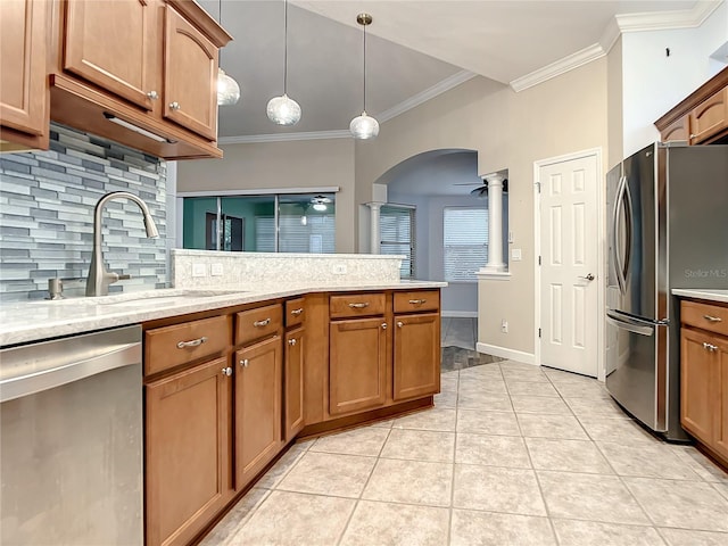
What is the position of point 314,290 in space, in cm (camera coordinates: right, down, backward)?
(-27, 10, -231)

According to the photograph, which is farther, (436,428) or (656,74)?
(656,74)

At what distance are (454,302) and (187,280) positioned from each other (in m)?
7.09

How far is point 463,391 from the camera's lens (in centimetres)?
334

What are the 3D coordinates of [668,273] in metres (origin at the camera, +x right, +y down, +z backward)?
(1.66, 0.00, -2.32)

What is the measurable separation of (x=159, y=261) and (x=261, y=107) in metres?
4.33

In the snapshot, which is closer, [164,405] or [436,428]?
[164,405]

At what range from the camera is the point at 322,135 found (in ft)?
22.9

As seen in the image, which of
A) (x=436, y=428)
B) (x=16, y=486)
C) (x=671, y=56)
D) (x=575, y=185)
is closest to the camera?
(x=16, y=486)

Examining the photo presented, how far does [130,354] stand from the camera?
43.3 inches

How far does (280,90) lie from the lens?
5.31 m

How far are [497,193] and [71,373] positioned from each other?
15.2 ft

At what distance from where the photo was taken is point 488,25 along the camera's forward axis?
3.42m

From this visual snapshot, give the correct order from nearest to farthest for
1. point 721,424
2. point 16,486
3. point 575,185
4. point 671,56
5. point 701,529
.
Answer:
point 16,486 → point 701,529 → point 721,424 → point 671,56 → point 575,185

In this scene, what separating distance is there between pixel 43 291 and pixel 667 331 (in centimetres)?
297

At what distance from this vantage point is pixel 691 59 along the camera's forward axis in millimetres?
3258

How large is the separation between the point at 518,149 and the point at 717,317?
2.84 meters

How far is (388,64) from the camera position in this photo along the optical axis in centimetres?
467

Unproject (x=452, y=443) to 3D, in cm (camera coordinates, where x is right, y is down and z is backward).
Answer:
(49, 95, -236)

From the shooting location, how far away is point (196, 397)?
1382mm

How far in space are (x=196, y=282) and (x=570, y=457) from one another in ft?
7.22

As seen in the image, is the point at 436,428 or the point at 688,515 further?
the point at 436,428

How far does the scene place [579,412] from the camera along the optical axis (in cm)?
286
